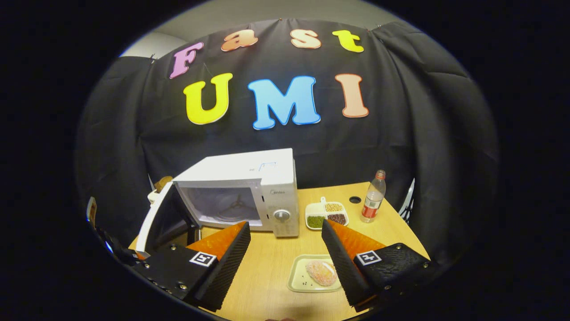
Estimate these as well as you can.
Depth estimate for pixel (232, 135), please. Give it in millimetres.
700
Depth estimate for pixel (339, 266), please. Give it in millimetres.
73
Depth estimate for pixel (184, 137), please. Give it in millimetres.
674
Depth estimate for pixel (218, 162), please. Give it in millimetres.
543
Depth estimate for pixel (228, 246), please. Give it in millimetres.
88
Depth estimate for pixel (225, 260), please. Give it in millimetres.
69
